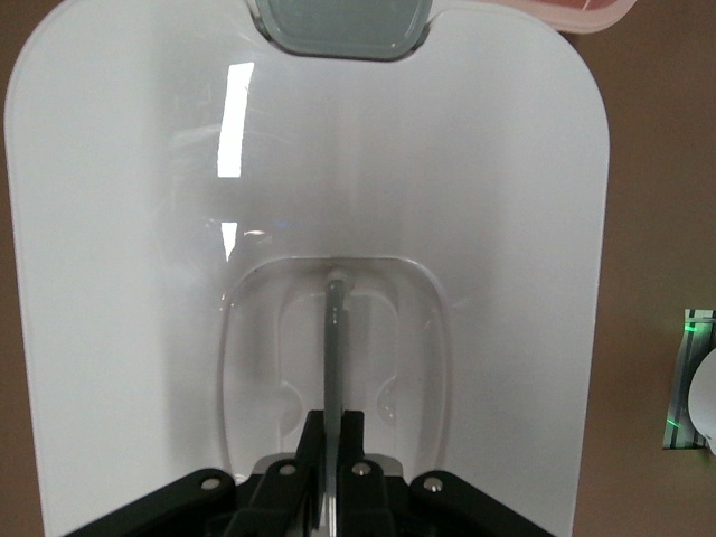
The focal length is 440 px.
**Question:** Which has the larger distance to the camera, the lid near (145, 280) or the point at (698, 473)?
**Answer:** The point at (698, 473)

**Question:** Compute the depth difference, the point at (655, 512) minus the point at (163, 435). Roughly is fine.
**Answer:** 34 cm

**Question:** How do the point at (424, 496) and the point at (508, 492) compare, which is closer to the camera?
**Answer:** The point at (424, 496)

